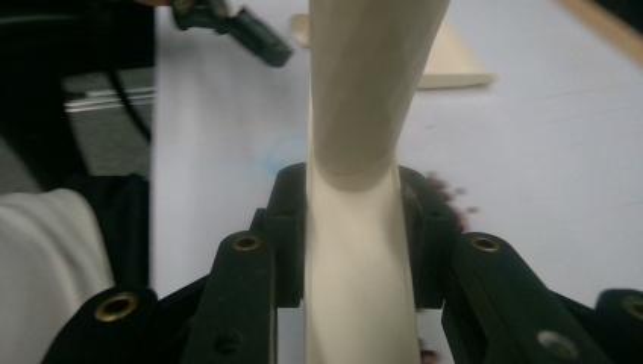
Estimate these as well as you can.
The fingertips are 99 mm off the table.
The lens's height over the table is 195 mm.
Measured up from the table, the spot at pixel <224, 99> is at 0 mm.
